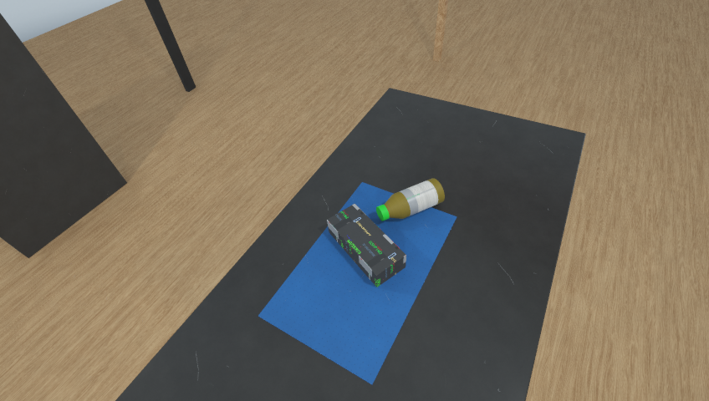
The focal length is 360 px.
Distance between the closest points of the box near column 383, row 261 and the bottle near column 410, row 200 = 26 mm
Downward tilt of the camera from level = 48°
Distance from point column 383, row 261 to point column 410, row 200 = 141 mm
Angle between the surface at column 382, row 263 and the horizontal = 0°
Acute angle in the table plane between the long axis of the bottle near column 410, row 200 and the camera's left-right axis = 25°
